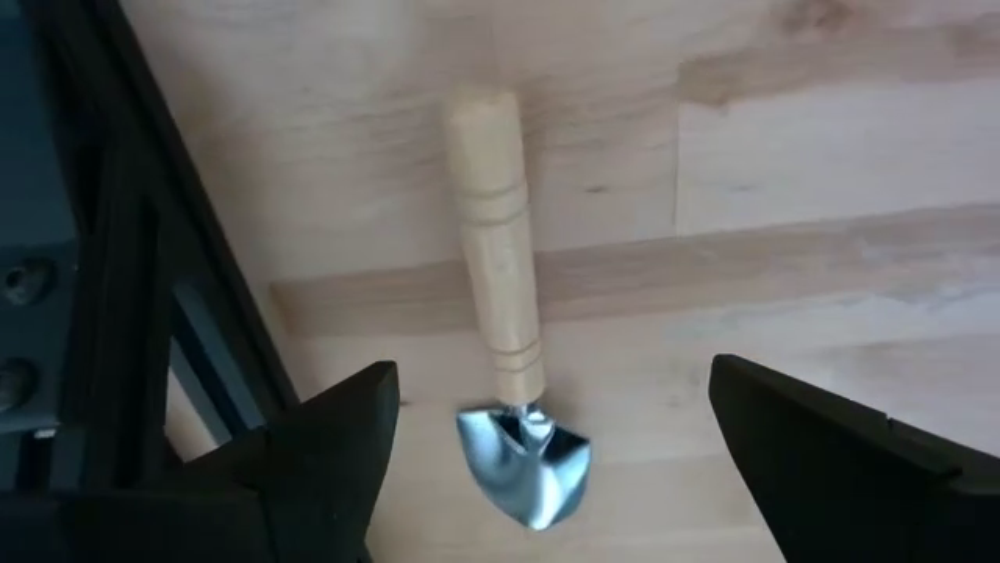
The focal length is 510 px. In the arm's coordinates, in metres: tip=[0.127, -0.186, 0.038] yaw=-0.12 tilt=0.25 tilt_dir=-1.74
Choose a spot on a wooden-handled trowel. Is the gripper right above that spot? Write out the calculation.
Wooden-handled trowel: pixel (497, 297)
Where the gripper would land: (539, 244)
Gap right in the image ≈ -0.013 m
Gap up in the image ≈ -0.012 m
Image right, in the arm's axes = (cos(yaw), sin(yaw)) = (cos(-0.12), sin(-0.12)) = (0.993, -0.120)
Image up, in the arm's axes = (-sin(yaw), cos(yaw)) = (0.120, 0.993)
Move = gap right × image right + gap up × image up = -0.013 × (0.993, -0.120) + (-0.012) × (0.120, 0.993) = (-0.014, -0.010) m
Target = tip + move = (0.127, -0.186) + (-0.014, -0.010) = (0.113, -0.196) m
Distance to move = √((-0.014)² + (-0.010)²) = 0.017 m
Lined up (within 0.02 m)? 0.017 < 0.02, so yes
